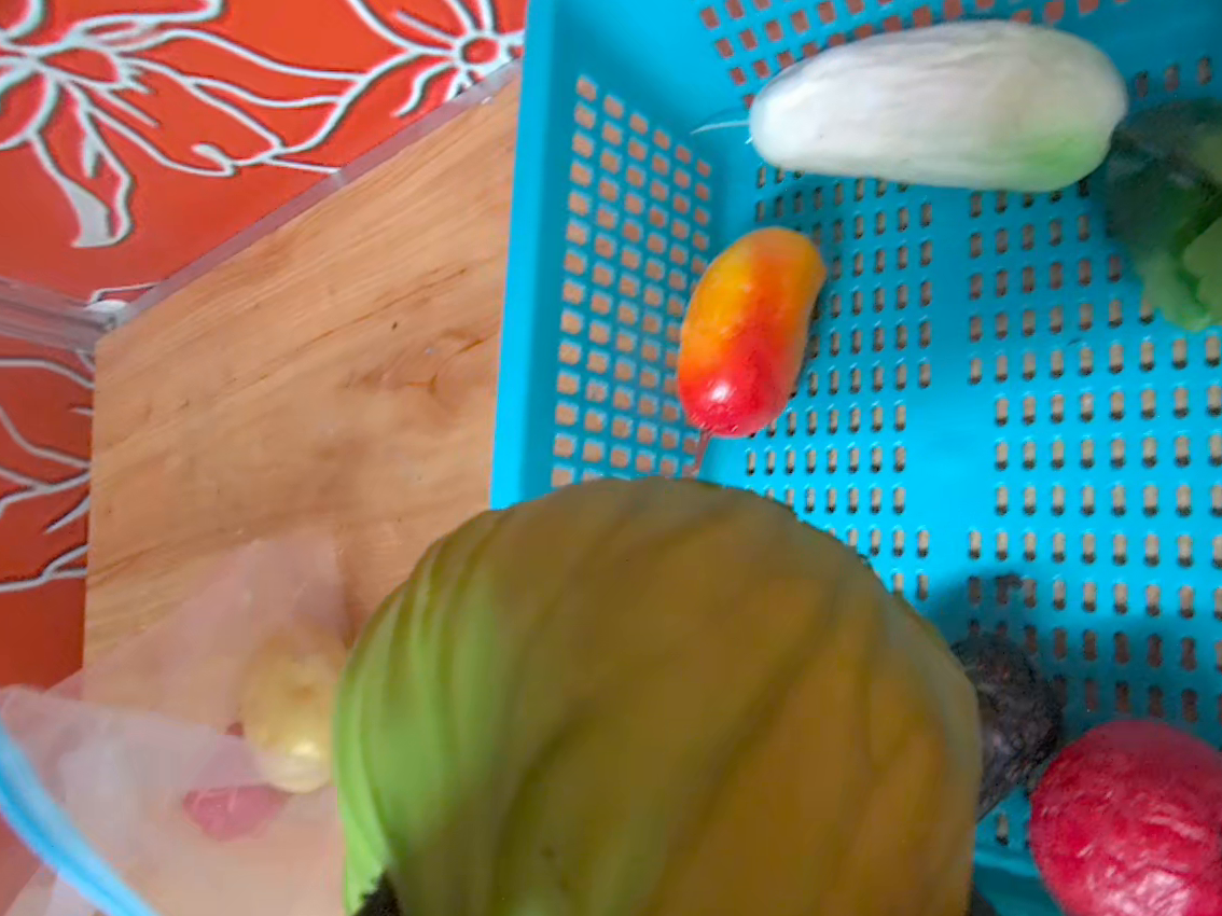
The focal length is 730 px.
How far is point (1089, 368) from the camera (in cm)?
25.8
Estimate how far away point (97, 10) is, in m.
0.395
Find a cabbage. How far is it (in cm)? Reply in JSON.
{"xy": [660, 729], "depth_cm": 7.2}
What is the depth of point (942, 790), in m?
0.078
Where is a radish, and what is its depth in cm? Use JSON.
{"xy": [1155, 836], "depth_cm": 18.6}
